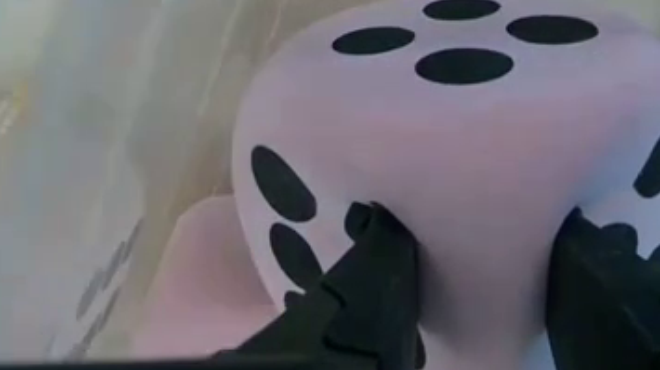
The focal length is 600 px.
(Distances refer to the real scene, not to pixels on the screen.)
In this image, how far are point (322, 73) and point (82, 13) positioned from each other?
0.146 m

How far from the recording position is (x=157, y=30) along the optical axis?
0.227 metres

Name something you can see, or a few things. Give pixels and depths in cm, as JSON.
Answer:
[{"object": "pink die", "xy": [467, 153], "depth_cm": 8.8}, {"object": "bin wall", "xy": [114, 21], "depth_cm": 22.5}]

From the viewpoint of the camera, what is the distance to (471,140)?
0.289ft

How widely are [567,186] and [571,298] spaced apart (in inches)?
0.69

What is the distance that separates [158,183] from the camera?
247mm

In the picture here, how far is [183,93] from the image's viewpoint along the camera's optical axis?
23.6cm

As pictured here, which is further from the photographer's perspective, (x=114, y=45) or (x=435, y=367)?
(x=114, y=45)

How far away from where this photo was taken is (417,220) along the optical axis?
0.300 ft

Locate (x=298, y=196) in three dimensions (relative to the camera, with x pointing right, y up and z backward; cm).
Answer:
(-0.5, -0.2, -11.4)

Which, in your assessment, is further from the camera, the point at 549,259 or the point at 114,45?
the point at 114,45

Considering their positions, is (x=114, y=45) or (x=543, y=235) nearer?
(x=543, y=235)

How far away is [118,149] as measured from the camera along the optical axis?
0.793 ft

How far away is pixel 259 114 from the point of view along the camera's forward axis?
0.116 m

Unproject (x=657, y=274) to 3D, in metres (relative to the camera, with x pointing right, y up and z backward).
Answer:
(0.042, -0.012, -0.073)

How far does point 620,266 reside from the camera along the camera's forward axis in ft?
0.247

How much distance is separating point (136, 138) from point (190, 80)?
3.0 cm

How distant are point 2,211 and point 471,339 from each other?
0.681ft
